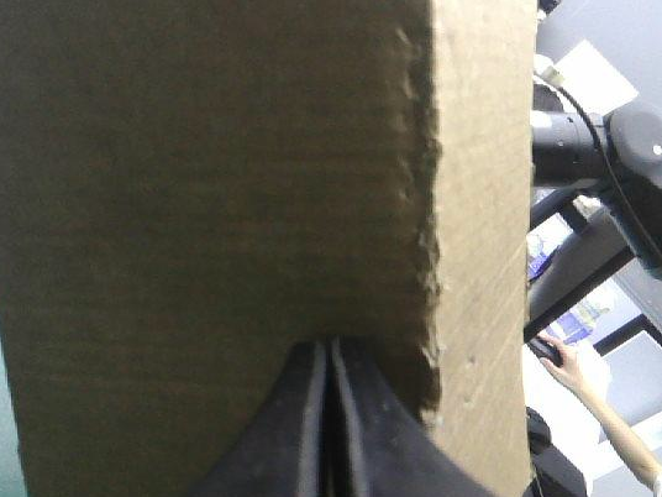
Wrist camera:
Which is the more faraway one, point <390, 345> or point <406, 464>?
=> Comparing how far point <390, 345> and point <406, 464> are from the camera, the farther is point <390, 345>.
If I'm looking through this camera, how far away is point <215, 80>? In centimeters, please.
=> Seen from the camera, point <215, 80> lies at a depth of 11.1cm.
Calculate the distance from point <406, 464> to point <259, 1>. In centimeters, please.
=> A straight line from point <406, 464> to point <259, 1> would be 7.8cm long.
